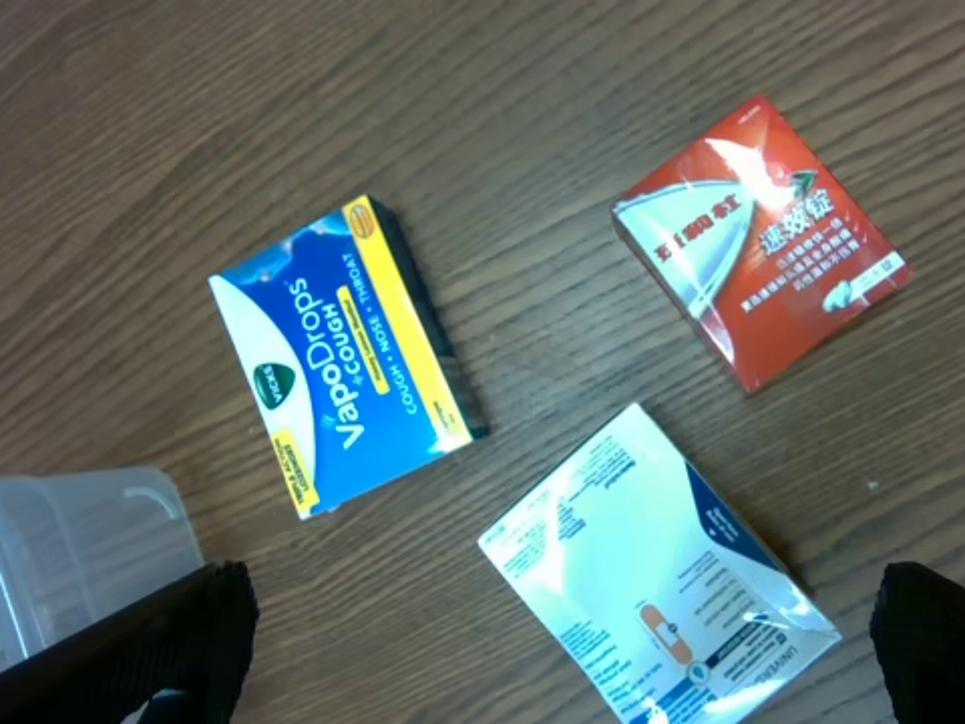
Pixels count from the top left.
Operator: Please identify which of the container @ <45, 550> and the red box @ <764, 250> is closest to the gripper fingertips.
Robot: the red box
